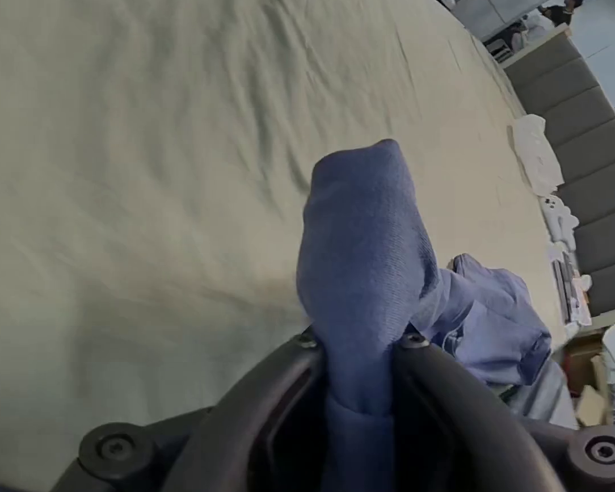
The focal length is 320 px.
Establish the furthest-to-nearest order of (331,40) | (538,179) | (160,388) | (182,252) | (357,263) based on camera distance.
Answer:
(538,179) > (331,40) > (182,252) > (160,388) > (357,263)

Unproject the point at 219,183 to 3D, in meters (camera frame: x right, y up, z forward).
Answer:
(-0.060, 0.040, 0.209)

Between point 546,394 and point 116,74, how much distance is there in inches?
28.01

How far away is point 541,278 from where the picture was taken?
0.543 meters

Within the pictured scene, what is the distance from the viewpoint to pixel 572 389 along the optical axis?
155.2 centimetres

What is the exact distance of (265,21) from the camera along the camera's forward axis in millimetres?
273

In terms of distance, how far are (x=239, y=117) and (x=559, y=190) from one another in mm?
1152

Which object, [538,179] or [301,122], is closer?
[301,122]

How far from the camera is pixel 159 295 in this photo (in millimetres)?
172

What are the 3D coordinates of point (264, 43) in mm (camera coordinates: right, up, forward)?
(-49, 189, 264)

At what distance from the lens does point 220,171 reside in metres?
0.212

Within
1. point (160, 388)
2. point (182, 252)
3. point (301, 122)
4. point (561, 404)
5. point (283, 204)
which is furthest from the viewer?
point (561, 404)

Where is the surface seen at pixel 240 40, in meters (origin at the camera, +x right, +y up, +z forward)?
(-0.068, 0.181, 0.247)

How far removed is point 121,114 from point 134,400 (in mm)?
166

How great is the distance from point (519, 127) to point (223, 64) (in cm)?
82.1

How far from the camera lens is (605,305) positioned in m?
0.722

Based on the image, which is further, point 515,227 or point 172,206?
point 515,227

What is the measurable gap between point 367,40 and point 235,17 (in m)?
0.228

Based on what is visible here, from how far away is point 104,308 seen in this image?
15.2cm

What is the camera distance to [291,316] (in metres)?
0.216

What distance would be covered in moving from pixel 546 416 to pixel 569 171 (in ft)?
2.928

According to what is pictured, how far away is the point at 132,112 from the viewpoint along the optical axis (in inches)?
7.11

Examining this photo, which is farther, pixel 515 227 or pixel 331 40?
pixel 515 227
